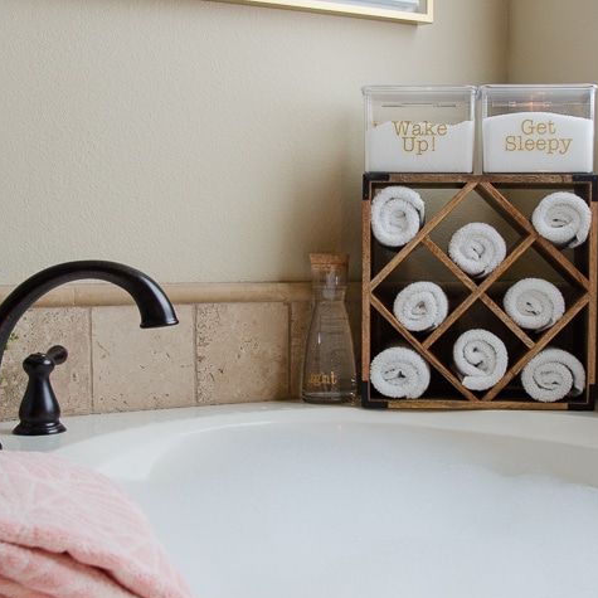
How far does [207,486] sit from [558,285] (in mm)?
870

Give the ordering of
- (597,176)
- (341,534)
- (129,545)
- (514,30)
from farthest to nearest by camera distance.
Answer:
(514,30)
(597,176)
(341,534)
(129,545)

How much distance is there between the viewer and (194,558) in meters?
1.19

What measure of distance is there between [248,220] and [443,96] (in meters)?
0.44

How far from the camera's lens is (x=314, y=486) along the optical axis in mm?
1411

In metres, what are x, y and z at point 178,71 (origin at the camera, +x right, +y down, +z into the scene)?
(-0.22, -0.42, 1.68)

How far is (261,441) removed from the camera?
1.52 metres

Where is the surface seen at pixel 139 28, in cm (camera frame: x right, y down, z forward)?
(-29, -49, 165)

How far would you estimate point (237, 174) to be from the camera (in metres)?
1.73

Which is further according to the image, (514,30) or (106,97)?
(514,30)

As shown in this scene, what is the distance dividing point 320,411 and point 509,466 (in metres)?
0.35

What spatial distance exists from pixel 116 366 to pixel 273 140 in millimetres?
525

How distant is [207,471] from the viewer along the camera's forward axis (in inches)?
57.4

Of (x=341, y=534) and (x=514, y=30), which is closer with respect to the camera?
(x=341, y=534)

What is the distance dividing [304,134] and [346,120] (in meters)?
0.10

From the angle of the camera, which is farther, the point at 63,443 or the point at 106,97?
the point at 106,97

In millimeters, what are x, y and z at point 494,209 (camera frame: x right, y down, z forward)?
(404, -185, 1857)

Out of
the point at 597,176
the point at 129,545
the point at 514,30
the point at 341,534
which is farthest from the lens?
the point at 514,30

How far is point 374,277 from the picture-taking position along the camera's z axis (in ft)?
5.37

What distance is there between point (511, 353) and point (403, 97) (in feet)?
1.89

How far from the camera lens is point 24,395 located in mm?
1460

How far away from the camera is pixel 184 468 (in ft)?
4.72

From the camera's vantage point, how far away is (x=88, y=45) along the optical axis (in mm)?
1611
